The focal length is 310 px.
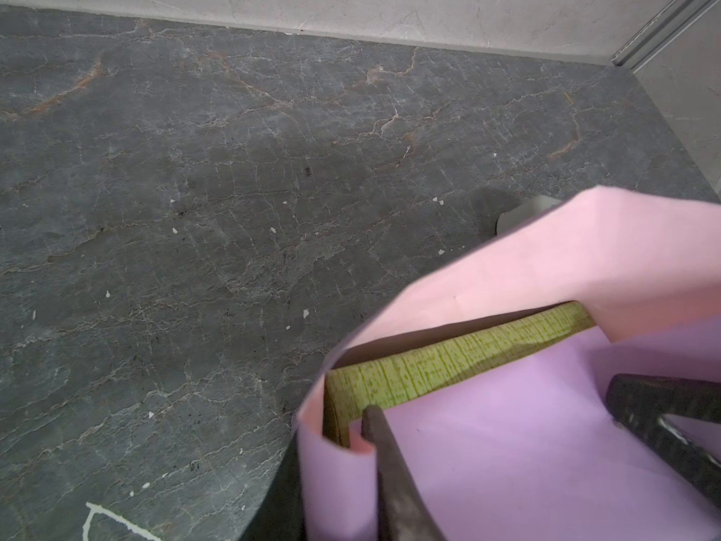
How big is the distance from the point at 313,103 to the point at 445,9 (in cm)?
24.0

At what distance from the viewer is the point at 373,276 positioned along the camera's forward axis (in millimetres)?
264

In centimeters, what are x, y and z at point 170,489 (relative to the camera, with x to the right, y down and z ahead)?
(-11.0, 11.7, 17.9)

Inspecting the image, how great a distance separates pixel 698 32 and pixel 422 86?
1.610ft

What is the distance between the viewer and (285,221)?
255 millimetres

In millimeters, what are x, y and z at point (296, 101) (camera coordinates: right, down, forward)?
(-65, -159, 300)

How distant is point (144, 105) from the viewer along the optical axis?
0.815 ft

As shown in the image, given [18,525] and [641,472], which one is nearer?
[641,472]

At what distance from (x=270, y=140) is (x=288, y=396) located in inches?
8.07

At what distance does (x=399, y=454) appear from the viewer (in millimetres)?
79

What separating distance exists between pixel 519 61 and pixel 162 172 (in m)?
0.486

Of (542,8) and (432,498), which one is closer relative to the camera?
(432,498)

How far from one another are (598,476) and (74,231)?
31.0 centimetres

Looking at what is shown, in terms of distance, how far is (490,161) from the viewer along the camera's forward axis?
35.6 centimetres

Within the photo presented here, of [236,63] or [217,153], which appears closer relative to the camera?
[217,153]

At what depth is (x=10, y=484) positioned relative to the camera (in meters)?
0.158

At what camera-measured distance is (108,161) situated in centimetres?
22.5

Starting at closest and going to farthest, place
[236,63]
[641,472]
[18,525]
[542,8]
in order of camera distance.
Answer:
[641,472]
[18,525]
[236,63]
[542,8]

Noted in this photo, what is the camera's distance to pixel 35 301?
0.605ft

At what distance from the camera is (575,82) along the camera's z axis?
1.546ft

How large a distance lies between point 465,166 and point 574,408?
0.874 ft

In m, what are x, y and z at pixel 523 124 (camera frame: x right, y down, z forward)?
(0.205, -0.174, 0.399)

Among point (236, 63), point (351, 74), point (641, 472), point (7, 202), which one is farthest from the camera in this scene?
point (351, 74)
